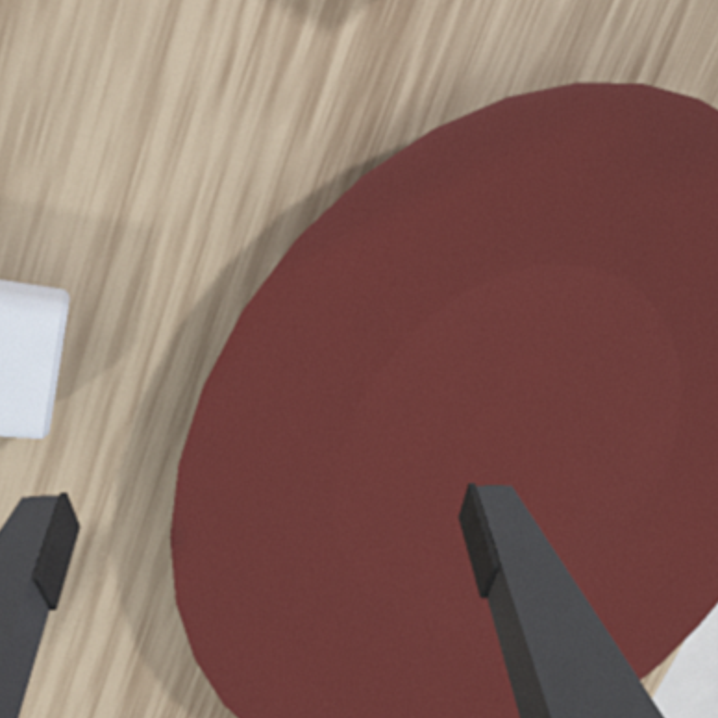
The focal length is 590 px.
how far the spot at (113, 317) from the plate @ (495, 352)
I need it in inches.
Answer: Measured point to point, the spot at (113, 317) and the plate @ (495, 352) are 4.7 inches apart.
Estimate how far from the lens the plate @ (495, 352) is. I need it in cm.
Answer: Relative to the camera, the plate @ (495, 352) sits at a depth of 19.8 centimeters.
